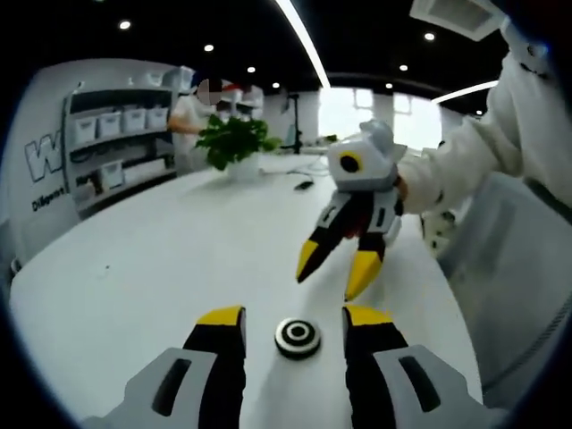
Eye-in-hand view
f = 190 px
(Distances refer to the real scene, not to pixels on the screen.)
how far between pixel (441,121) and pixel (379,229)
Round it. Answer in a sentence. The distance is about 6.1 meters.
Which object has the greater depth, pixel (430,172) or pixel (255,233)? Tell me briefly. Pixel (255,233), by depth.
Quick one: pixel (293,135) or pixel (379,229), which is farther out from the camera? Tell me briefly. Looks like pixel (293,135).
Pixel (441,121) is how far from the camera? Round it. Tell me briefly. 3.6 meters from the camera.
